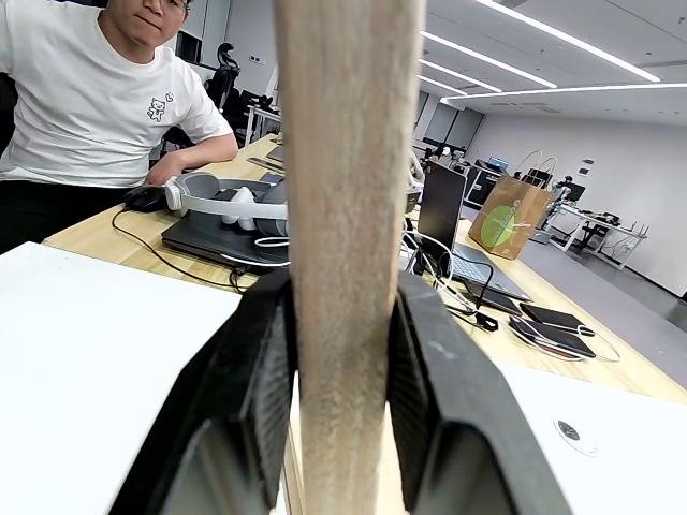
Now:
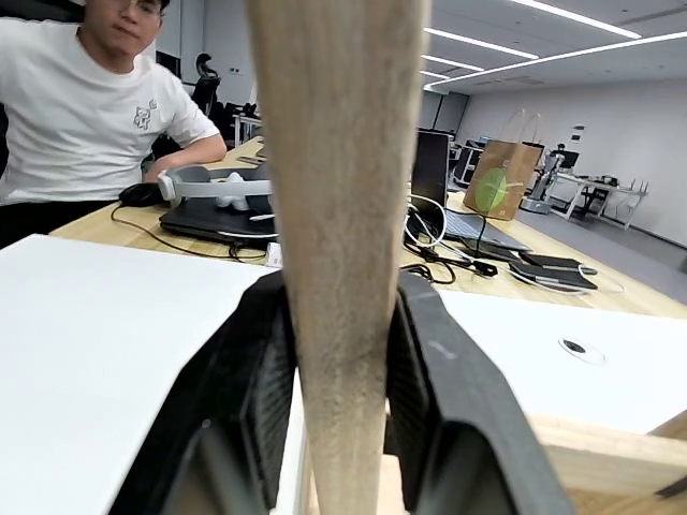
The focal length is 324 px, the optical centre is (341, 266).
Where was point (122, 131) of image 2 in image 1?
[134, 120]
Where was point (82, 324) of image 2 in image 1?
[66, 368]
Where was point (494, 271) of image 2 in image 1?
[495, 326]
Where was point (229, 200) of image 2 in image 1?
[235, 218]
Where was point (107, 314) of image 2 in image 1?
[95, 357]
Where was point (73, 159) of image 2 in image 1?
[81, 143]
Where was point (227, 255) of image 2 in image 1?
[226, 283]
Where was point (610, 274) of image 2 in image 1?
[607, 337]
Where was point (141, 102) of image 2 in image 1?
[157, 93]
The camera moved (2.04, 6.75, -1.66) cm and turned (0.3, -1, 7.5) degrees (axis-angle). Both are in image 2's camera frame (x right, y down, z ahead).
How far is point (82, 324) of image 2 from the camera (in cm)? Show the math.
Match in image 1: (66, 368)
Lens distortion: small
With the camera's turn undone = (66, 368) rotated by (-0.3, 1, -7.5) degrees = (91, 403)
Shift in y = 403 - 324 = 79 px
Pixels from centre = 403 - 266 = 137 px
Depth = (focal length * move down - pixels from centre * move ahead) / shift = (324 * 6.75 - 137 * (-1.66)) / 79 = (2187 - (-227.42)) / 79 = 2414.42 / 79 = 30.6 cm
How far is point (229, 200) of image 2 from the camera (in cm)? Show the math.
Match in image 1: (235, 218)
Lens distortion: small
With the camera's turn undone = (235, 218) rotated by (-0.3, 1, -7.5) degrees = (236, 234)
Shift in y = 234 - 200 = 34 px
Pixels from centre = 234 - 266 = -32 px
Depth = (focal length * move down - pixels from centre * move ahead) / shift = (324 * 6.75 - (-32) * (-1.66)) / 34 = (2187 - 53.12) / 34 = 2133.88 / 34 = 62.8 cm
